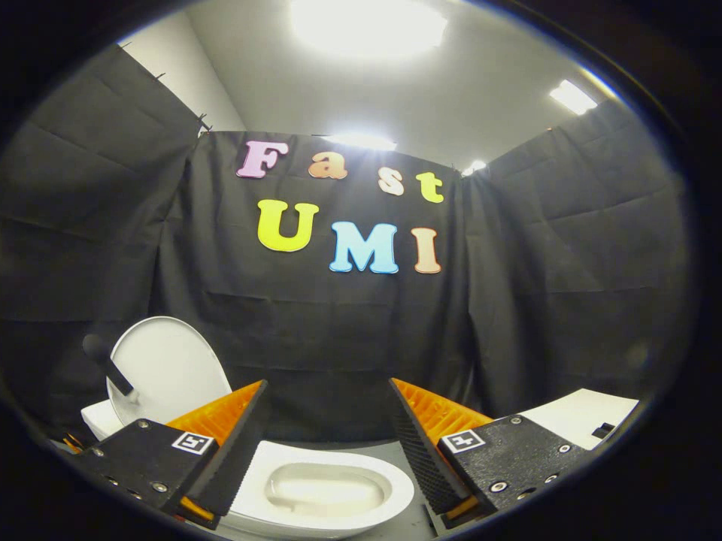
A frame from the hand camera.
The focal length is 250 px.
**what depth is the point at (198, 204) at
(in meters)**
Estimated at 1.005m.

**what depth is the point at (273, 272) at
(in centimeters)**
The point at (273, 272) sits about 114.1cm away.

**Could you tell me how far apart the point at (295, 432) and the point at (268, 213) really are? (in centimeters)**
Close to 131.6cm.

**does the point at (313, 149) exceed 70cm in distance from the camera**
yes

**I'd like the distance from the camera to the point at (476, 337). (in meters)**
I'd estimate 1.126m.

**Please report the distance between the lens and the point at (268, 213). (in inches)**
Roughly 47.7in.

